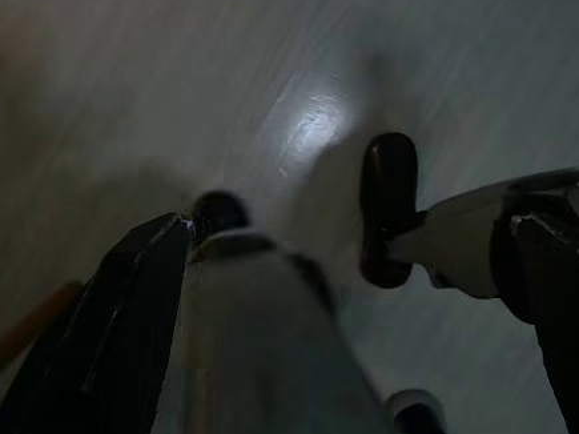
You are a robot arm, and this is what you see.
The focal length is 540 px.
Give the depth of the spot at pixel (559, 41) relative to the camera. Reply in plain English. Estimated at 671mm.
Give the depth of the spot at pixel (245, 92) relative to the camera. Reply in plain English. Estimated at 634mm.
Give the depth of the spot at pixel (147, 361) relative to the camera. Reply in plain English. Estimated at 89mm.
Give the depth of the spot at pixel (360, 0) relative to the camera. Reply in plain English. Estimated at 631mm.
